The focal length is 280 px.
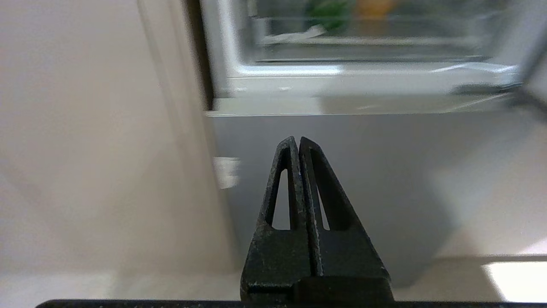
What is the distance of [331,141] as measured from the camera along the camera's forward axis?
0.508m

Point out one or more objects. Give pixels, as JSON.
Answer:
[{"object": "grey bottom door", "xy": [384, 171]}]
